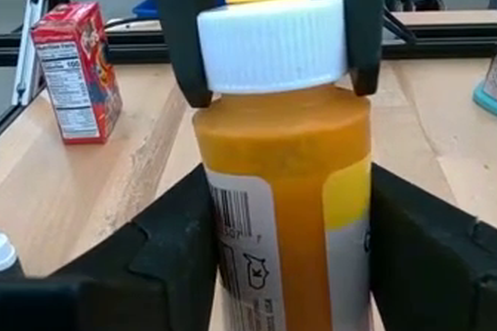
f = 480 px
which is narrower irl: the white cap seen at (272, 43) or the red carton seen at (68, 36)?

the white cap

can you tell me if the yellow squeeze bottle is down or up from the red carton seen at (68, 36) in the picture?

down

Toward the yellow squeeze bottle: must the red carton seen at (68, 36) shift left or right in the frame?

right

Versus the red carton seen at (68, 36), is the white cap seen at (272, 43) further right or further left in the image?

right

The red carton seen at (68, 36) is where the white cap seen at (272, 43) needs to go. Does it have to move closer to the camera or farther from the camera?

farther

